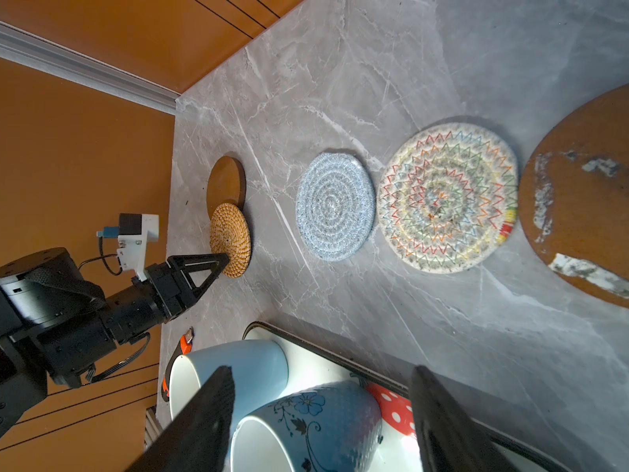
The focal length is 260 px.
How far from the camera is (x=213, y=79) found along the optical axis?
494 millimetres

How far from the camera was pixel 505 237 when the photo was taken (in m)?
0.17

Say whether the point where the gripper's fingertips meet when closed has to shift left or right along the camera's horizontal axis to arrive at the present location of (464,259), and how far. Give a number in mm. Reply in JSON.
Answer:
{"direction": "right", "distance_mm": 103}

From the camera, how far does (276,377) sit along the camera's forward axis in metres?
0.30

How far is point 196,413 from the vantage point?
0.243 feet

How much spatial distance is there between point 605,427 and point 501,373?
4.8cm

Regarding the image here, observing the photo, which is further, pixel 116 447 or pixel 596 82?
pixel 116 447

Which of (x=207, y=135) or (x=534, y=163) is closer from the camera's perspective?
(x=534, y=163)

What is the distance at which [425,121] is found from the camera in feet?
0.70

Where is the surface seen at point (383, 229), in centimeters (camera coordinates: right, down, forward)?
(6.0, -0.5, 22.9)

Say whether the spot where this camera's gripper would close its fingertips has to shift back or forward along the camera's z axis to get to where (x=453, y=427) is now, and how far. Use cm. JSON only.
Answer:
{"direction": "back", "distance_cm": 3.0}

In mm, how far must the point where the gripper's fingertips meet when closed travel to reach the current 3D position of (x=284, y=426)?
100

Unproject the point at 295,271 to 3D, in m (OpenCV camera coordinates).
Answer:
(-0.022, 0.039, 0.318)

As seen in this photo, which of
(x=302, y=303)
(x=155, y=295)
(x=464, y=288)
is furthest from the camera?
(x=155, y=295)

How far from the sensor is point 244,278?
39.6 centimetres

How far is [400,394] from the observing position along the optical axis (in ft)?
0.67

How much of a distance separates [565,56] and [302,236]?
0.816ft

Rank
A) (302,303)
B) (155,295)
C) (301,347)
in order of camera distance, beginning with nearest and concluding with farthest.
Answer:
(301,347)
(302,303)
(155,295)

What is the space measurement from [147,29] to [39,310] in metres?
0.43

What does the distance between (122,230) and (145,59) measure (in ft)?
1.24

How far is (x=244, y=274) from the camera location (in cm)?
39.9

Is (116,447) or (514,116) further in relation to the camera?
(116,447)

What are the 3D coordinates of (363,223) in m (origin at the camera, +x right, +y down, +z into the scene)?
(0.046, -0.011, 0.246)

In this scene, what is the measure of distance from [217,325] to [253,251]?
0.509 ft

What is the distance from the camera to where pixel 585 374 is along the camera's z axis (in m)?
0.14

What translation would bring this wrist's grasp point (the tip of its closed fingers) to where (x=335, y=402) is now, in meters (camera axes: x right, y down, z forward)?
(0.013, 0.070, 0.108)
